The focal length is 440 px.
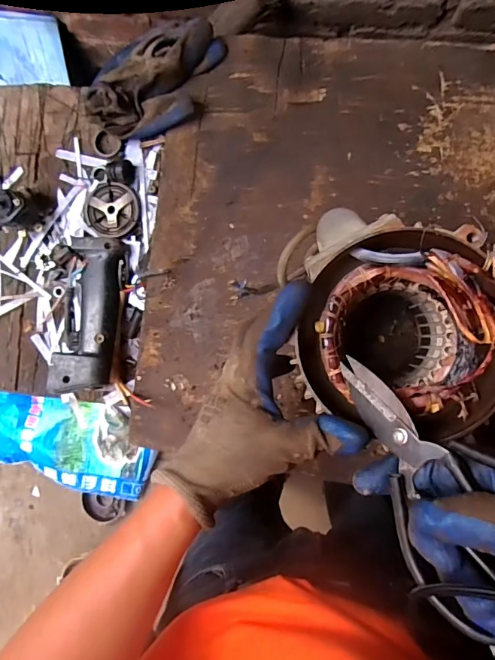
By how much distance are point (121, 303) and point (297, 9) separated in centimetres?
54.2

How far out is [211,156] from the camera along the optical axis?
499 millimetres

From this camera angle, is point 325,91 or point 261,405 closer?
point 261,405

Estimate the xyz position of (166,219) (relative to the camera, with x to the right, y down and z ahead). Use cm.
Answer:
(-9.2, -12.7, 50.5)

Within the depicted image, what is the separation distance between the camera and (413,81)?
0.47 meters

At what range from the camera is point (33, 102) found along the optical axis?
53.2 cm

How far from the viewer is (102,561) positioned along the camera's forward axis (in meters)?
0.30

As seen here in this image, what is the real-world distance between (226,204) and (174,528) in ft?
1.12

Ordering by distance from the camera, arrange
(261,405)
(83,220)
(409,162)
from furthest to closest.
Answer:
(83,220), (409,162), (261,405)

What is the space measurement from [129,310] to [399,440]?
1.120 ft

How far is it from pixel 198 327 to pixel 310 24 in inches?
21.71

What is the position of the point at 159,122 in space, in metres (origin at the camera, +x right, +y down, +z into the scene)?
(-0.098, -0.233, 0.494)

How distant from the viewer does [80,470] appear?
129.9cm

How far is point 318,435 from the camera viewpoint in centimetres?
30.1

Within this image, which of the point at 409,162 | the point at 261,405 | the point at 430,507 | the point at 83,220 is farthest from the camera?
the point at 83,220

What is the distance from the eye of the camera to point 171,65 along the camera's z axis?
48.0 centimetres

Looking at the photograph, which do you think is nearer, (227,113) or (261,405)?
(261,405)

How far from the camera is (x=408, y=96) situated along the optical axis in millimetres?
470

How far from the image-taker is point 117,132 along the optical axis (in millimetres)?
502

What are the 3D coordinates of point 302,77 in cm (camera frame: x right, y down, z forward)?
(6.1, -27.9, 48.9)

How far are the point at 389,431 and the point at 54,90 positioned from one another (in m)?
0.54

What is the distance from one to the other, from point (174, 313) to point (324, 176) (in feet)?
0.74
